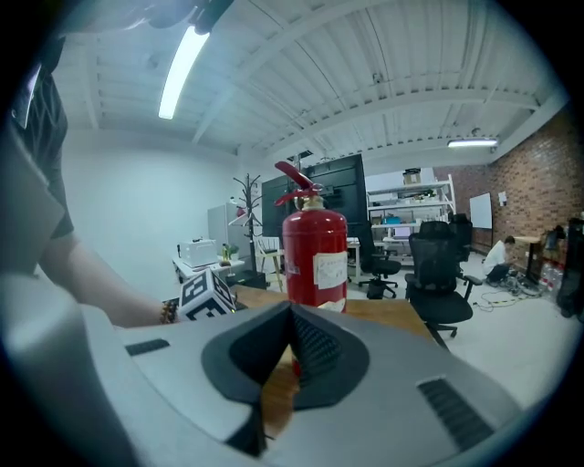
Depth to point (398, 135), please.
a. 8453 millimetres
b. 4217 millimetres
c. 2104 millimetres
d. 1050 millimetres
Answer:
c
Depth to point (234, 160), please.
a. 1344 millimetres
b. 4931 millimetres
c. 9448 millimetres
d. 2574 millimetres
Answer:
d
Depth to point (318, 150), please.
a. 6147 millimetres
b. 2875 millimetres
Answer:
b
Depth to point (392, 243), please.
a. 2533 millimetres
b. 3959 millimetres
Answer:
a
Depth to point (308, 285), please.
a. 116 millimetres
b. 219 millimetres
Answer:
b
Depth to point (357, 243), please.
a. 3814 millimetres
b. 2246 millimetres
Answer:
b
